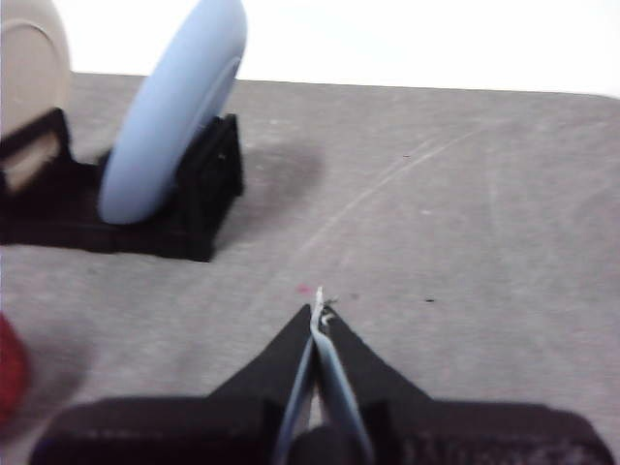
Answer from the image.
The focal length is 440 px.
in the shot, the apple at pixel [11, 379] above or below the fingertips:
below
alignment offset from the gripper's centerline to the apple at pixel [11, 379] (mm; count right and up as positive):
-157, -79
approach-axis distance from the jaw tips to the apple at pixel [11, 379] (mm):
66
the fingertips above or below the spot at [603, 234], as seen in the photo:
below
